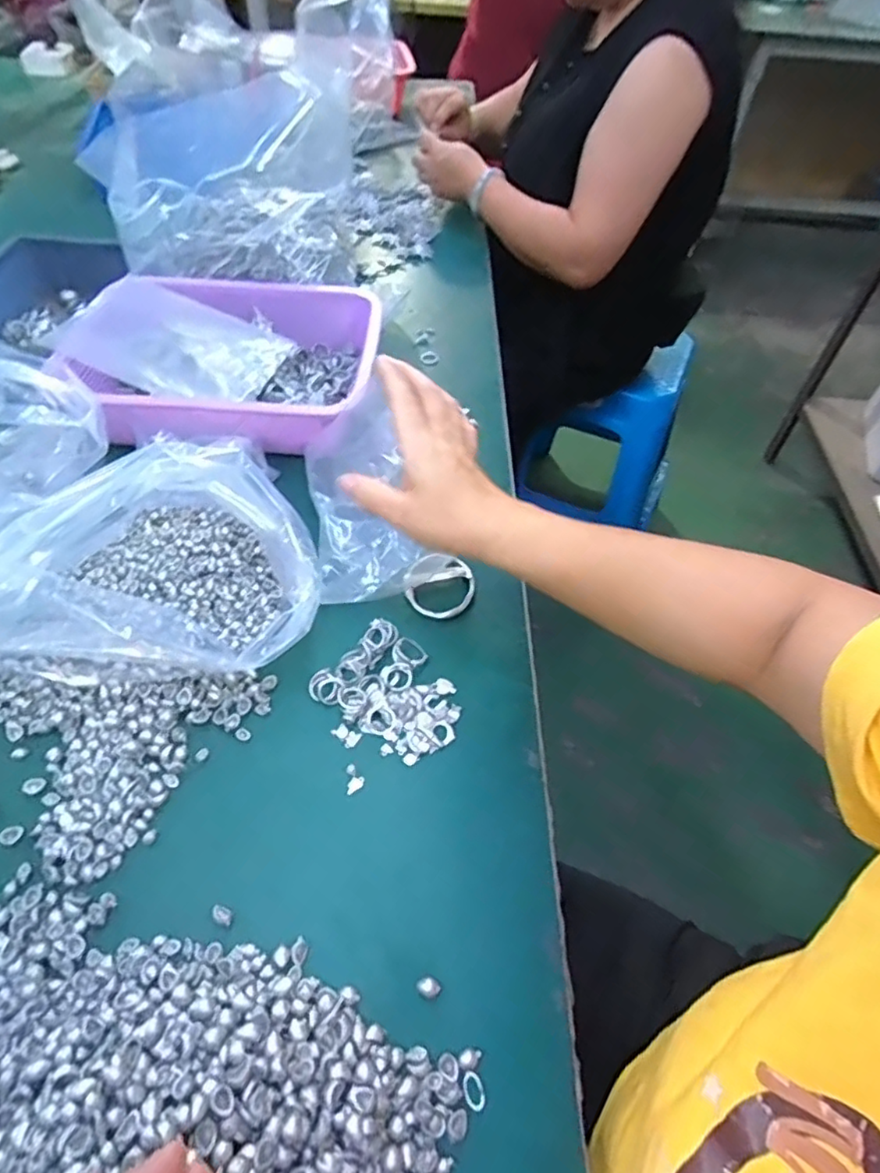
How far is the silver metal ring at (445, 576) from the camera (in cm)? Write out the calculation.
Edge pixels: (414, 611), (472, 572)
Real span ≈ 6.0 cm
Span in the image = sqrt((472 - 414)^2 + (611 - 572)^2) = 70 px
Focal length ≈ 610 px
Depth = focal length * real span / span in the image = 610 * 6.0 / 70 = 52.3 cm
